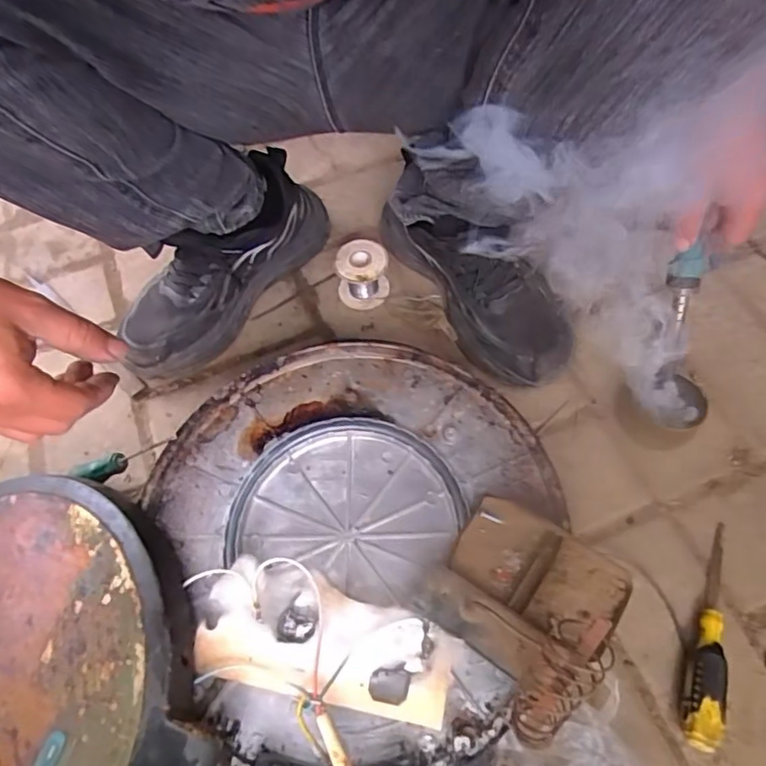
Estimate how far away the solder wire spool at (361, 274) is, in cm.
59.8
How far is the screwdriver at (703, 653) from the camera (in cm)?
43.0
